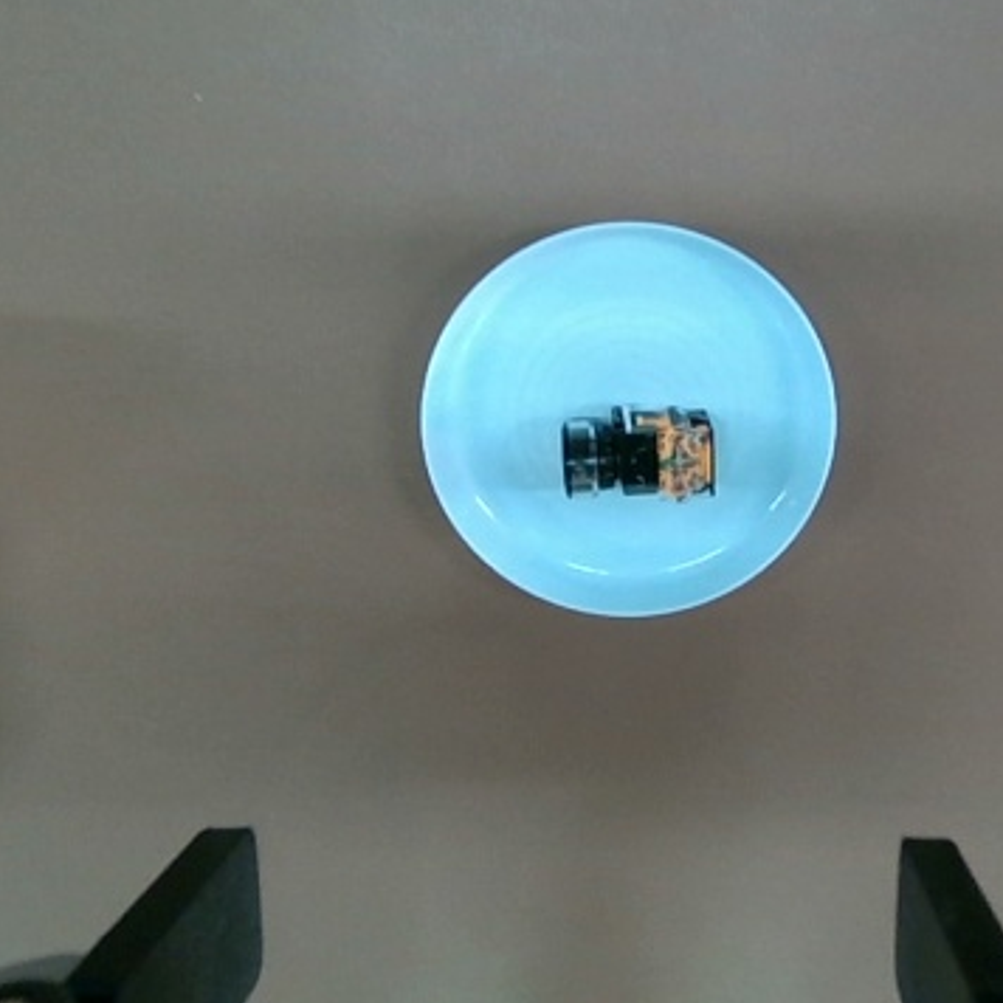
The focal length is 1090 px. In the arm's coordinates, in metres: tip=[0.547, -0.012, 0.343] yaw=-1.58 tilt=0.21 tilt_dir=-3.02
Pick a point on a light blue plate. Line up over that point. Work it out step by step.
Light blue plate: at (612, 314)
Going straight down, the gripper lands at: (606, 354)
Offset right in the picture ~ 0.004 m
Offset up in the picture ~ 0.018 m
Picture right, in the arm's axes = (cos(yaw), sin(yaw)) = (cos(-1.58), sin(-1.58)) = (-0.009, -1.000)
Picture up, in the arm's axes = (-sin(yaw), cos(yaw)) = (1.000, -0.009)
Move = offset right * picture right + offset up * picture up = 0.004 * (-0.009, -1.000) + 0.018 * (1.000, -0.009) = (0.018, -0.004) m
New position = tip + move = (0.547, -0.012) + (0.018, -0.004) = (0.565, -0.016) m
Length of the move = sqrt(0.018**2 + (-0.004)**2) = 0.018 m
Lined up already (within 0.02 m)? 0.018 < 0.02, so yes
